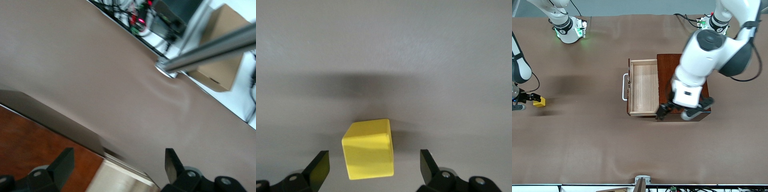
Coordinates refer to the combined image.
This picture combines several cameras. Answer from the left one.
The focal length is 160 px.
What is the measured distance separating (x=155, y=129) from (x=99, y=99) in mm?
229

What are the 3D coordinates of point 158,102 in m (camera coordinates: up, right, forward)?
(-0.016, 0.105, 0.566)

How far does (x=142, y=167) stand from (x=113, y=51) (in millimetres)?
416

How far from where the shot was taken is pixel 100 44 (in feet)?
1.67

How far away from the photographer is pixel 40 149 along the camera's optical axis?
0.885ft

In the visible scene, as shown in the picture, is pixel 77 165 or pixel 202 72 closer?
pixel 77 165

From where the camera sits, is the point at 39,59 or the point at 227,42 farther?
the point at 39,59

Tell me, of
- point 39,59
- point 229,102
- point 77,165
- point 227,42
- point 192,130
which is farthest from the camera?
point 229,102

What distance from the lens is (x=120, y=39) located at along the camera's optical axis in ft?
1.73

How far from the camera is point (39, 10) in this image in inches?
18.05

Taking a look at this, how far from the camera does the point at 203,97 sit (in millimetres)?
621

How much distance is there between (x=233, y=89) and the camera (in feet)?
2.17

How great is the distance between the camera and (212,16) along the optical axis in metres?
0.60

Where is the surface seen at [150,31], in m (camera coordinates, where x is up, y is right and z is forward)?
(0.239, 0.079, 0.559)

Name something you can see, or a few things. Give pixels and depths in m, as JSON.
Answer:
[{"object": "cardboard box", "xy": [222, 72], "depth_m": 0.542}, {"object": "metal frame bar", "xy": [208, 50], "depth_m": 0.307}]

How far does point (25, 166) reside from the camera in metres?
0.26

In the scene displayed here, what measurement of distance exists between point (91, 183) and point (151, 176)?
1.074 ft

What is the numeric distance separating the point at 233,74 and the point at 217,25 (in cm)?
18.2
